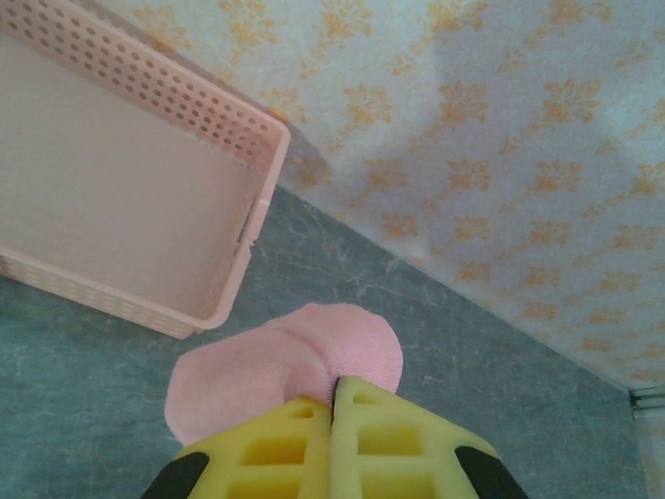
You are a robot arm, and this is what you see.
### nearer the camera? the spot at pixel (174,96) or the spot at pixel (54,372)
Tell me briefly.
The spot at pixel (54,372) is closer.

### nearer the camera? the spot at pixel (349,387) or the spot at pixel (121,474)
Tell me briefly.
The spot at pixel (349,387) is closer.

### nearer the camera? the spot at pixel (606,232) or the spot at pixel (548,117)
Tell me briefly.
The spot at pixel (548,117) is closer.

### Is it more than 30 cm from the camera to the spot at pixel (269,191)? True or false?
true

